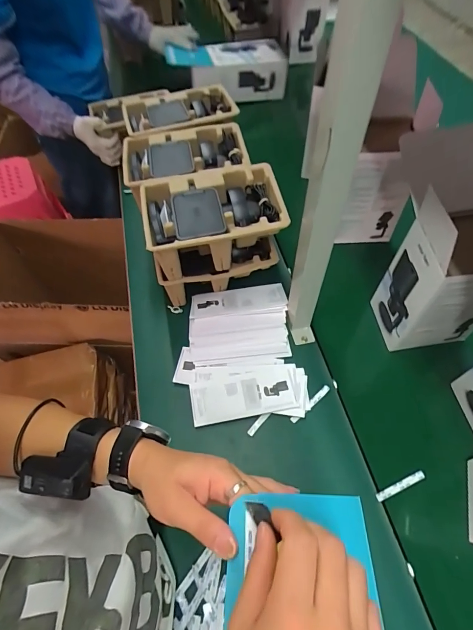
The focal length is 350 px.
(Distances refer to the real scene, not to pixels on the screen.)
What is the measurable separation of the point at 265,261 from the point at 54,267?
0.978m

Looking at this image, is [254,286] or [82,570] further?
[254,286]

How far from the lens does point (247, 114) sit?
1.188 metres

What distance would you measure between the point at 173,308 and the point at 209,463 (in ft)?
1.531

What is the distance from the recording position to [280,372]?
0.643 metres

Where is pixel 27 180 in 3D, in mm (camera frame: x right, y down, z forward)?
(-775, -498, 1313)

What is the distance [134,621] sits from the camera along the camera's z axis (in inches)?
12.80

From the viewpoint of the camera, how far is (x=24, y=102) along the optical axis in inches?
33.91

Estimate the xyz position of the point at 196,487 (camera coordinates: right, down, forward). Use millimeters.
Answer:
(-33, 144, 296)

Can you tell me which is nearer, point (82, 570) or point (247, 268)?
point (82, 570)

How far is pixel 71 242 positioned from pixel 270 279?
0.836m

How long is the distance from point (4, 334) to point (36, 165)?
838 mm

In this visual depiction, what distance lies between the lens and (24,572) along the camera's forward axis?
262 millimetres

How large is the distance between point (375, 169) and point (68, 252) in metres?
1.051

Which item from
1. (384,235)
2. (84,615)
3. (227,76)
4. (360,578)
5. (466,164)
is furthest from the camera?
(227,76)

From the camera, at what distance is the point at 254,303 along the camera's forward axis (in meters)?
0.700

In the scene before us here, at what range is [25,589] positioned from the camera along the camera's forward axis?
0.840 ft

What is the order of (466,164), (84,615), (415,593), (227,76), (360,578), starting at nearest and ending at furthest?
1. (360,578)
2. (84,615)
3. (415,593)
4. (466,164)
5. (227,76)

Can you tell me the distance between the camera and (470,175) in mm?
653

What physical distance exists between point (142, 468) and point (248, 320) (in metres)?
0.396

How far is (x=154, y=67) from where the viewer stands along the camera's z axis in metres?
1.167

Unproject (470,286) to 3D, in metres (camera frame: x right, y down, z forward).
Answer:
(0.330, -0.040, 0.499)

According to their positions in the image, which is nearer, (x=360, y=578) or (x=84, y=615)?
(x=360, y=578)
